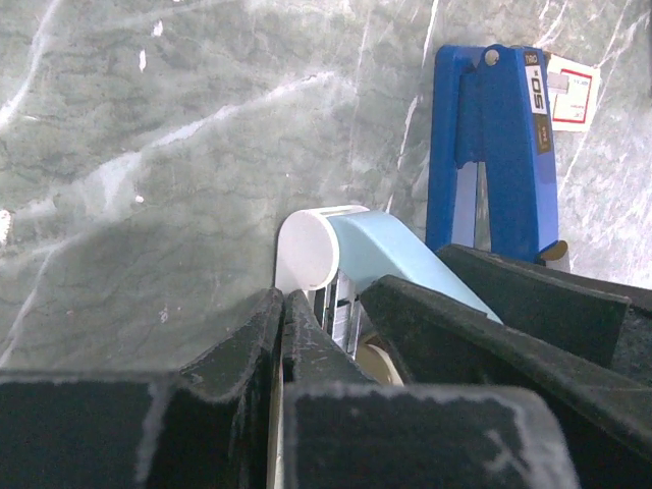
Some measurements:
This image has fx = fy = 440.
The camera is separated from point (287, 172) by 6 in.
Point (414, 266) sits 5 in from the camera.
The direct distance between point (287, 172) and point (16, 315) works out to 3 in.
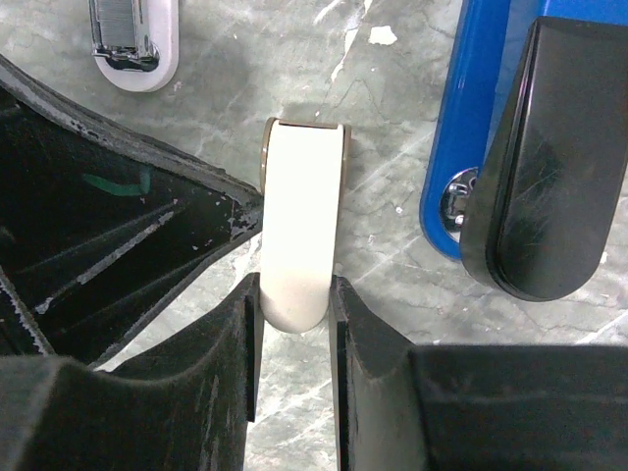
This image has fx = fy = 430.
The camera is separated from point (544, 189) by 4 in.
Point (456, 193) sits 6 in from the camera.
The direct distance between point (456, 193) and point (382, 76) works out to 2 in.
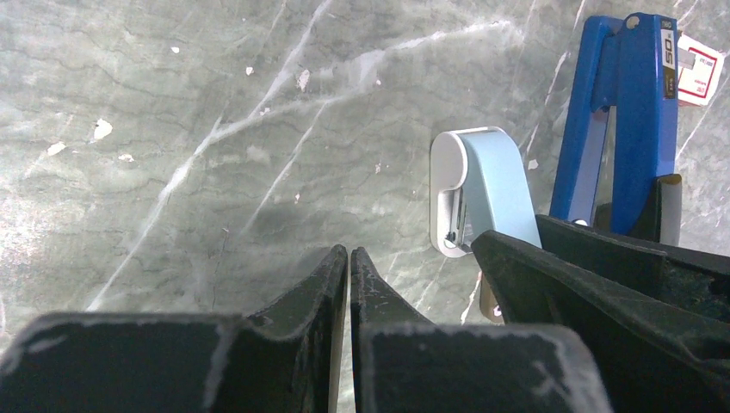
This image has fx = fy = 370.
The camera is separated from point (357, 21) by 6 in.
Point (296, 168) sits 6 in from the camera.
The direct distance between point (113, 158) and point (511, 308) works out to 6 in.
